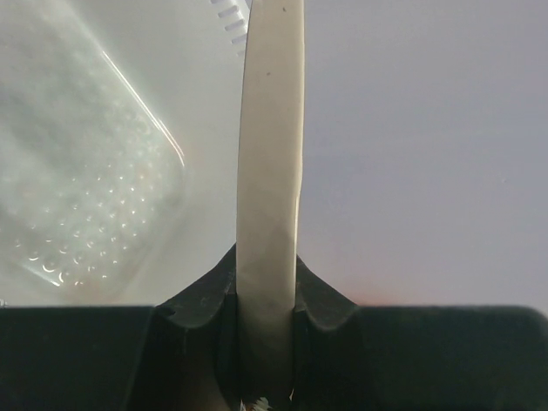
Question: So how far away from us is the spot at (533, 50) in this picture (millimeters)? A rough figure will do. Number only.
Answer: 249

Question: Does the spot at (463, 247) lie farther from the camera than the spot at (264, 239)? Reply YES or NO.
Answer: YES

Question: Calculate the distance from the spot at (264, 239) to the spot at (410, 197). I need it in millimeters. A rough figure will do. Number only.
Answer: 382

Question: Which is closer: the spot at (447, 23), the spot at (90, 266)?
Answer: spot at (447, 23)

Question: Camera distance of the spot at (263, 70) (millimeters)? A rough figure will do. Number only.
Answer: 81

